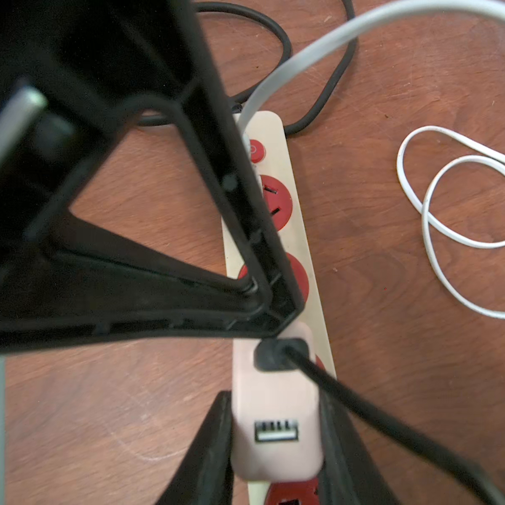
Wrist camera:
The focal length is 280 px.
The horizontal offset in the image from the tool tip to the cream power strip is 0.3 centimeters left.
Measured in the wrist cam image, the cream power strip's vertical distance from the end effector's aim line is 5.4 centimeters up.
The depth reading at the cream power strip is 16.3 centimeters.
